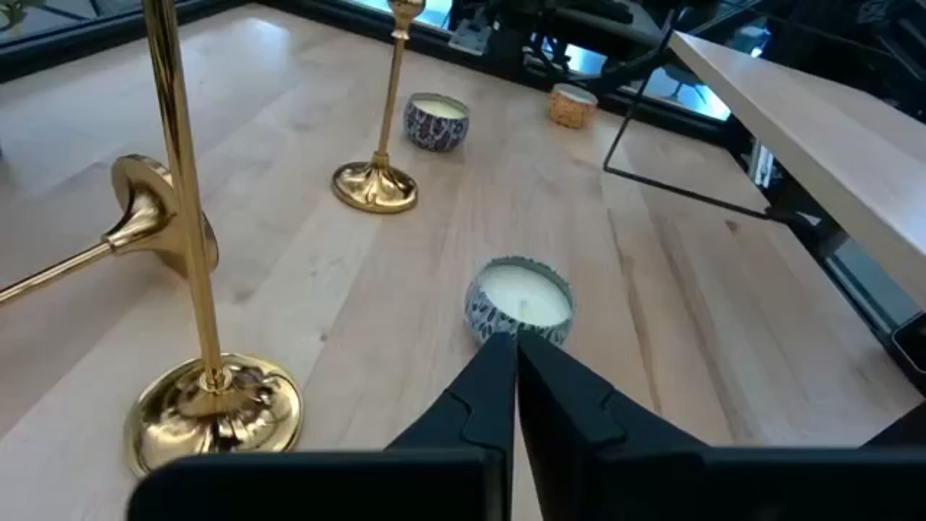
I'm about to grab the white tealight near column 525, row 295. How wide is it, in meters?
about 0.052 m
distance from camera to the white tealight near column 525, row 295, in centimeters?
about 26.9 cm
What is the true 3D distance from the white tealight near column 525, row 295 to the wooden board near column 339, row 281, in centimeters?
about 11.2 cm
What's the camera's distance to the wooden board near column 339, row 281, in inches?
about 11.1 in
